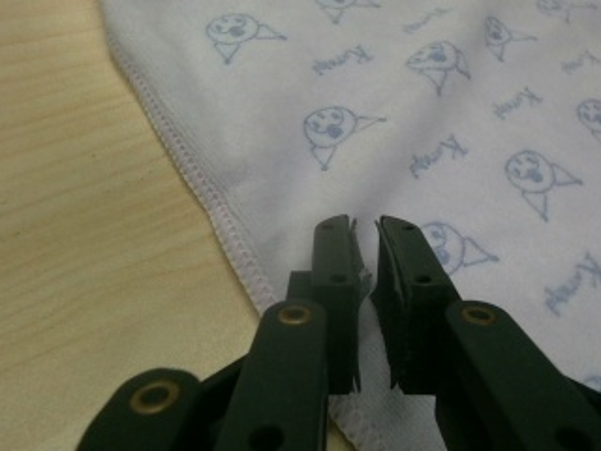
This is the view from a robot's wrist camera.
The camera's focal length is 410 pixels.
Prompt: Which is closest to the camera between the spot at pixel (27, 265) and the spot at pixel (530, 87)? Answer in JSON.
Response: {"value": "spot at pixel (27, 265)"}

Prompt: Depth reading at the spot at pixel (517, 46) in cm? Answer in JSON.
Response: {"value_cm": 18.4}

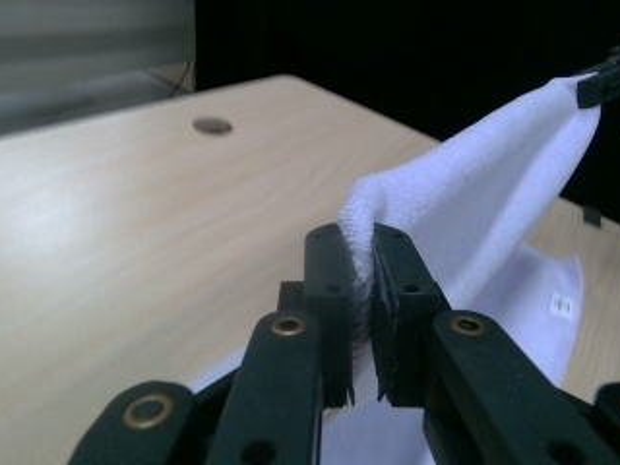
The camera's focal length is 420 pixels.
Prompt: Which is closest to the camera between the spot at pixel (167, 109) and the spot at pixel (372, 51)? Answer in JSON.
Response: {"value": "spot at pixel (167, 109)"}

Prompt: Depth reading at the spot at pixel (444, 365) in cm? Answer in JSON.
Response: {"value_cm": 6.4}

